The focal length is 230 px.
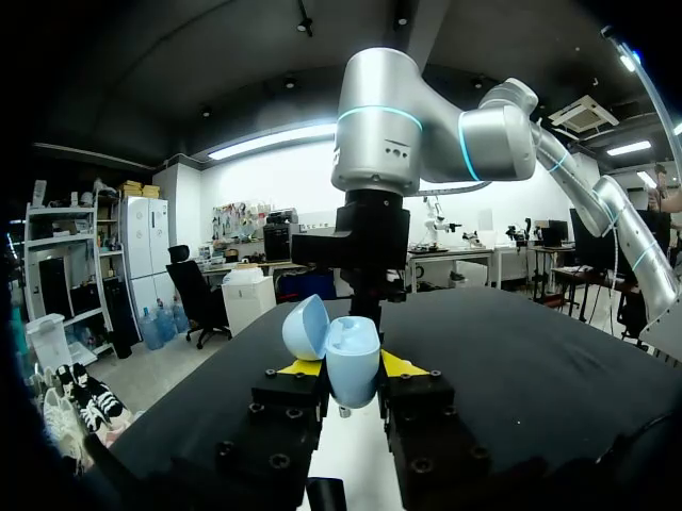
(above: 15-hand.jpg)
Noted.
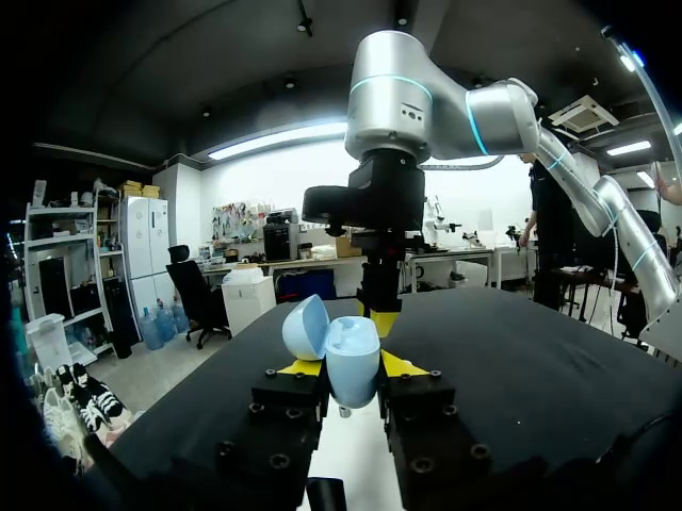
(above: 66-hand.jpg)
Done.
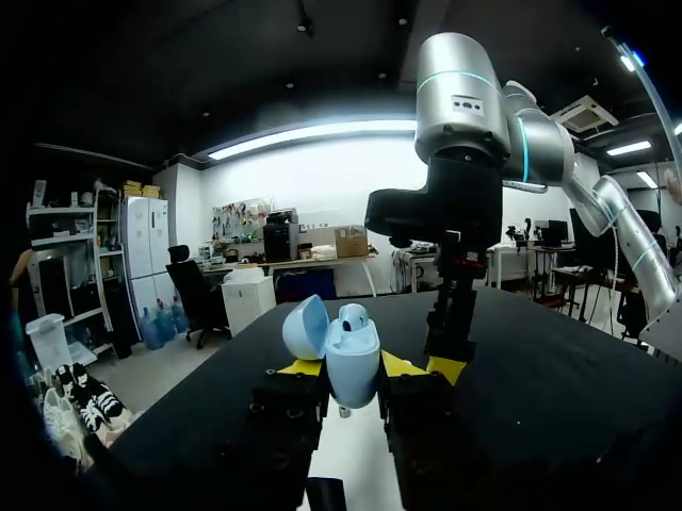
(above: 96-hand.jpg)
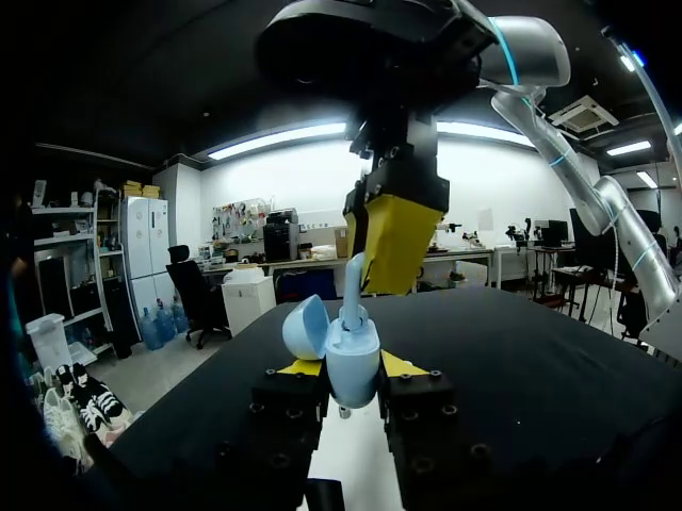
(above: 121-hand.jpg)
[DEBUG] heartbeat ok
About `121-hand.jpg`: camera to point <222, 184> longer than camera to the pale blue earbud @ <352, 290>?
Yes
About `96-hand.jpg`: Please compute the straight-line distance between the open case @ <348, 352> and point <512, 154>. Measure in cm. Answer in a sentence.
distance from the open case @ <348, 352> to point <512, 154> is roughly 23 cm
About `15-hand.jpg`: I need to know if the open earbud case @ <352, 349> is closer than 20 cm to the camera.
Yes
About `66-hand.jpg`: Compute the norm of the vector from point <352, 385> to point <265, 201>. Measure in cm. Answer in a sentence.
As the crow flies, point <352, 385> to point <265, 201> is 339 cm.
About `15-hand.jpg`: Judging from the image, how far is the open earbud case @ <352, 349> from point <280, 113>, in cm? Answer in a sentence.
The distance separating the open earbud case @ <352, 349> and point <280, 113> is roughly 340 cm.
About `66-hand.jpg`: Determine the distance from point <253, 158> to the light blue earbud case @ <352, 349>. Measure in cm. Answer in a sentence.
The direct distance between point <253, 158> and the light blue earbud case @ <352, 349> works out to 376 cm.
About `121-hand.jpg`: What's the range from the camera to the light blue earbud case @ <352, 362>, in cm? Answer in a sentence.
The scene depth at the light blue earbud case @ <352, 362> is 8 cm.
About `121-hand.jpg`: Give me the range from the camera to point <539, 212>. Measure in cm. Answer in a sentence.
Point <539, 212> is at a depth of 269 cm.
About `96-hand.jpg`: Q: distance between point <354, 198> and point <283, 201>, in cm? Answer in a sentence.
Measured in 3D, the distance from point <354, 198> to point <283, 201> is 101 cm.
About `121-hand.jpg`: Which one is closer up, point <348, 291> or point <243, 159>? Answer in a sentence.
Weighing point <348, 291> against point <243, 159> for camera distance, the nearer is point <348, 291>.
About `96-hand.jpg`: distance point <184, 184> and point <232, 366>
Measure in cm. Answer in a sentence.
distance from point <184, 184> to point <232, 366> is roughly 381 cm
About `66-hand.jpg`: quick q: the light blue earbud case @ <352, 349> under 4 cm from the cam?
No
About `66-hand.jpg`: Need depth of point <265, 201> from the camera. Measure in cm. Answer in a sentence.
The z-distance from the camera to point <265, 201> is 303 cm.
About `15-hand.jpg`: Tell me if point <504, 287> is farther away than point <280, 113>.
Yes
